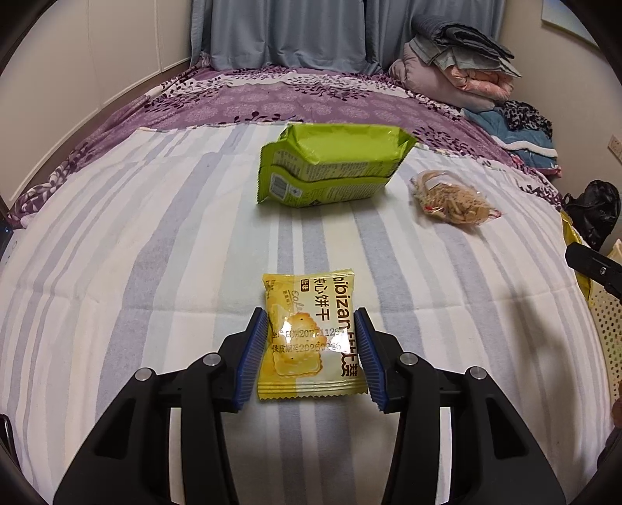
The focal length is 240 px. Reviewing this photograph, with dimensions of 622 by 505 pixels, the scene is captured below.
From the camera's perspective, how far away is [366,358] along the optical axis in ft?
0.31

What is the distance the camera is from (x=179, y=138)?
0.42 m

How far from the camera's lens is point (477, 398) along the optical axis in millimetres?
50

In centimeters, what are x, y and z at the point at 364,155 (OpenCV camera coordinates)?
(4.6, -8.2, 18.1)

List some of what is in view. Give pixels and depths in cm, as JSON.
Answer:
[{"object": "yellow cracker packet", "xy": [311, 338], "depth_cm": 11.3}]

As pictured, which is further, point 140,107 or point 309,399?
point 140,107

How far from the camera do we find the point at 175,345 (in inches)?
5.05

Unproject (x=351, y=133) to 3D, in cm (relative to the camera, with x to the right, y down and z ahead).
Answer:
(3.6, -10.3, 18.2)

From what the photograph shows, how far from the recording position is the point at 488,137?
2.499ft

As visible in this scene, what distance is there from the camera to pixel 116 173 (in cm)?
28.3

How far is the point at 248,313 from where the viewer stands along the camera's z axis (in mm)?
150

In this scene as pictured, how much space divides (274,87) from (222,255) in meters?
0.82

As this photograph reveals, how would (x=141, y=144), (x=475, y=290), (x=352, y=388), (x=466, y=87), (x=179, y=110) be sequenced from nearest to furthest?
(x=352, y=388) < (x=475, y=290) < (x=141, y=144) < (x=179, y=110) < (x=466, y=87)

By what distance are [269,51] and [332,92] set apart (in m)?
0.59

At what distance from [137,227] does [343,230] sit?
0.664ft

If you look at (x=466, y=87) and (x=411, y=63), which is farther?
(x=411, y=63)

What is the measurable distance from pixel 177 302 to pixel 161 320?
0.058ft

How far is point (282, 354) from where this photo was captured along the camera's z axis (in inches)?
4.30
